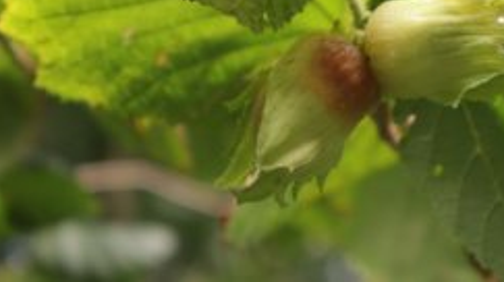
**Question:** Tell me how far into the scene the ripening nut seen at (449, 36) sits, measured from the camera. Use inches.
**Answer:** I'd estimate 13.2 inches.

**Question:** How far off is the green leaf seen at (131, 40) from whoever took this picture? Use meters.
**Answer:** 0.398 meters or so.

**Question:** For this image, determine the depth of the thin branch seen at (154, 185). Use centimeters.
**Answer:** Looks like 68.2 centimeters.

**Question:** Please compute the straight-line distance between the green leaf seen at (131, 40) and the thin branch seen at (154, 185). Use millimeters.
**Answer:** About 288 millimeters apart.

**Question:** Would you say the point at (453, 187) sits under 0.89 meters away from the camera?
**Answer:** yes

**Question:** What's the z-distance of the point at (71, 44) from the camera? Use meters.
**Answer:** 0.398 meters or so.

